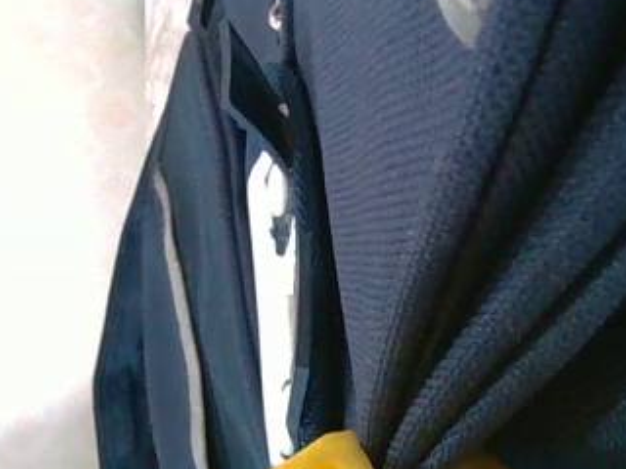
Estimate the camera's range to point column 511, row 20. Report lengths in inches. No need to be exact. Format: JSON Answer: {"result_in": 2}
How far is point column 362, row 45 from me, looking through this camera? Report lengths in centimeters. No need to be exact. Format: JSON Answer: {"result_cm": 10}
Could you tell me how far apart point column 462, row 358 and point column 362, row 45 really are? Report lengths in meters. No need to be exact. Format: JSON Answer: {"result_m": 0.04}
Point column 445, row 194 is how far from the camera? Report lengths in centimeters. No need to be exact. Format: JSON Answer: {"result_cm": 7}
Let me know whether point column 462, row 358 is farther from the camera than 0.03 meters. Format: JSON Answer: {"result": true}
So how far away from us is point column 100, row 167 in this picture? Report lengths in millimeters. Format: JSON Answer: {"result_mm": 692}
